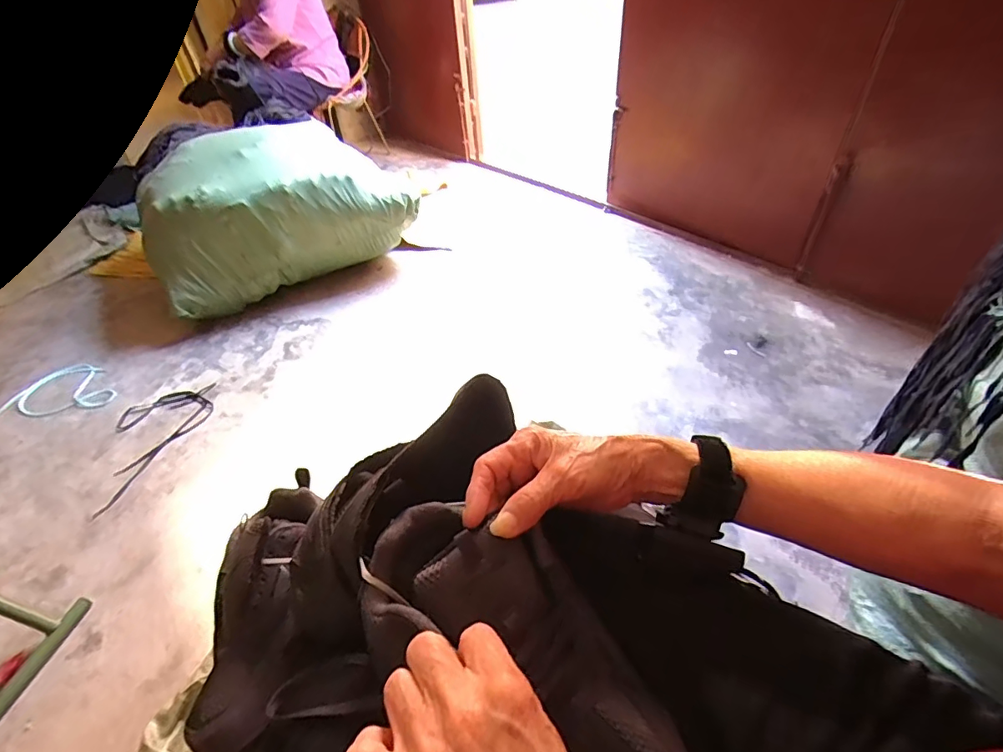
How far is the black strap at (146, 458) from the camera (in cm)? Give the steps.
Opposite edges: (91, 517), (213, 405)
Actual span: about 37.2 cm
Span in pixels = sqrt((213 - 91)^2 + (517 - 405)^2) = 166 px
Focal length: about 490 px
Distance = focal length * actual span / span in pixels = 490 * 37.2 / 166 = 109.8 cm
